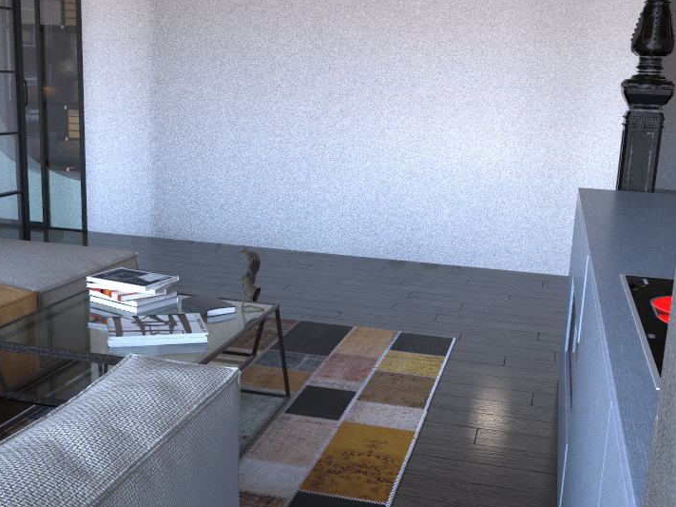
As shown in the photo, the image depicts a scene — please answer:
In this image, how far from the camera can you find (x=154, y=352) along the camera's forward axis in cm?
257

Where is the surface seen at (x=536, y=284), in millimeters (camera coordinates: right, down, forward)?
(1279, 202, 5413)

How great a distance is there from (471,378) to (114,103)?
3.84m

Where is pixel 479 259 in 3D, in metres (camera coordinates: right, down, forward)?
(0.98, 0.04, 5.84)

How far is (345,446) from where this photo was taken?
9.50 feet

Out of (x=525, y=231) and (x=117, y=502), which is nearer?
(x=117, y=502)

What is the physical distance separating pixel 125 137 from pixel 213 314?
12.2 feet

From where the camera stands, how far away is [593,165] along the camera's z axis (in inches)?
218

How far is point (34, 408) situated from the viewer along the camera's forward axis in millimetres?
3045

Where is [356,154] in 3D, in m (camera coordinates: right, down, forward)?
(0.13, -0.69, 5.92)

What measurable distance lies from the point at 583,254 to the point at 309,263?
3.42 metres

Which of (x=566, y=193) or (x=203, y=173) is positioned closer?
(x=566, y=193)

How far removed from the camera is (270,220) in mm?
6167

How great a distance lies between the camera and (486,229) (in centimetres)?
579

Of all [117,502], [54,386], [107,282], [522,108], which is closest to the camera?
[117,502]

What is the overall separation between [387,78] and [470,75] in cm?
56

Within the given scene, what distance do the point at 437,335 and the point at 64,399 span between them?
2063mm

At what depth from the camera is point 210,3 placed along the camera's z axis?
5.97 metres

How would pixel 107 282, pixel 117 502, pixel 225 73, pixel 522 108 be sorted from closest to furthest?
pixel 117 502, pixel 107 282, pixel 522 108, pixel 225 73

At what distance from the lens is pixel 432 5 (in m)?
5.60

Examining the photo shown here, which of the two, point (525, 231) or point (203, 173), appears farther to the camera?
point (203, 173)

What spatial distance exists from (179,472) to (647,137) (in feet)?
9.22

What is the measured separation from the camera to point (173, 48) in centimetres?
611
